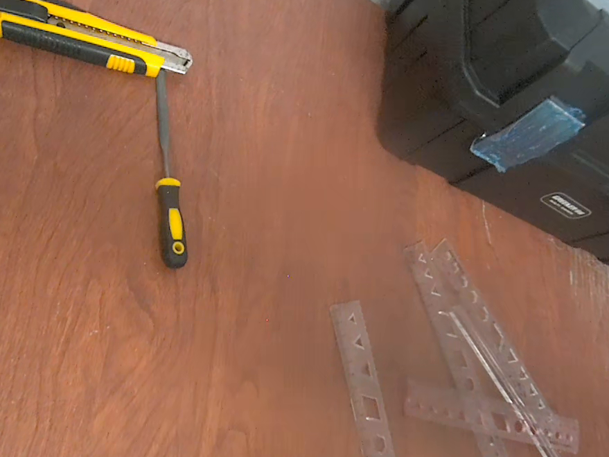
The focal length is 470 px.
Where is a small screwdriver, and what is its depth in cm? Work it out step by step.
Pixel: (170, 212)
Edge pixels: (156, 76), (175, 268)
Span in pixels = sqrt((175 - 156)^2 + (268 - 76)^2) = 193 px
True span: about 14.7 cm
Distance from the camera = focal length * true span / span in pixels = 470 * 14.7 / 193 = 35.8 cm
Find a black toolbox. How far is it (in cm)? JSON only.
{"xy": [586, 94], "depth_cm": 35.9}
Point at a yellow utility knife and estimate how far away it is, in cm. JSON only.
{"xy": [13, 13], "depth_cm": 31.2}
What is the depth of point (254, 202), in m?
0.379
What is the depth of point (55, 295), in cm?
29.6
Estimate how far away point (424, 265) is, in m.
0.444
